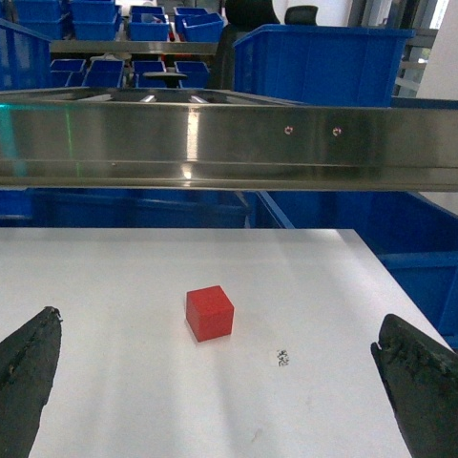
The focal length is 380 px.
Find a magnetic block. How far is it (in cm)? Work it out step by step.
Pixel: (210, 313)
Opposite edges: (204, 288), (216, 338)
Size in pixels = √((216 − 204)² + (338 − 288)²) = 51 px
Actual size ≈ 4.9 cm
Distance = focal length × actual size / size in pixels = 380 × 4.9 / 51 = 36.5 cm
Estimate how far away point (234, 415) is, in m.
0.299
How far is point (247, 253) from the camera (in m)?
0.497
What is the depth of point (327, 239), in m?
0.535
